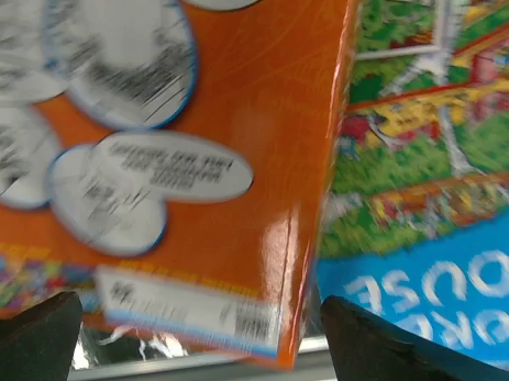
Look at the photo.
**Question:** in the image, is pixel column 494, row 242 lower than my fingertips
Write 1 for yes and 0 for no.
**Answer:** 0

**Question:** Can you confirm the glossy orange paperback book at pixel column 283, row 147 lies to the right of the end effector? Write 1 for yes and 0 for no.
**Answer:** 1

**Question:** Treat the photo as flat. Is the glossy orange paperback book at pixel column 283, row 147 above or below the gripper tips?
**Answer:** above

